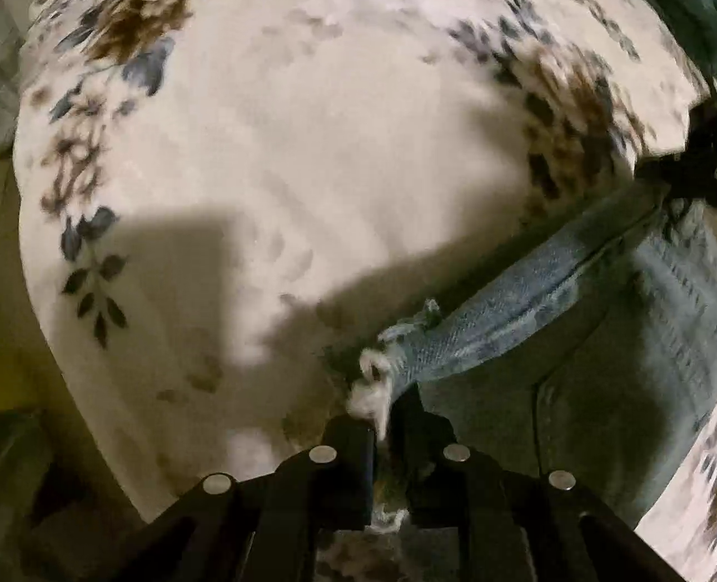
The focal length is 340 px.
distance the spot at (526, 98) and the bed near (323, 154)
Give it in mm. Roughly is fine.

180

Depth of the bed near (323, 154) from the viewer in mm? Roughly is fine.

197

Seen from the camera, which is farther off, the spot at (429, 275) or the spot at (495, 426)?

spot at (429, 275)

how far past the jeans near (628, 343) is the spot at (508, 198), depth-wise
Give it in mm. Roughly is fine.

48

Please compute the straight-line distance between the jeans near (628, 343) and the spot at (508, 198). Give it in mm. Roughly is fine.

124

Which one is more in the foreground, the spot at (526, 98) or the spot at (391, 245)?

spot at (391, 245)

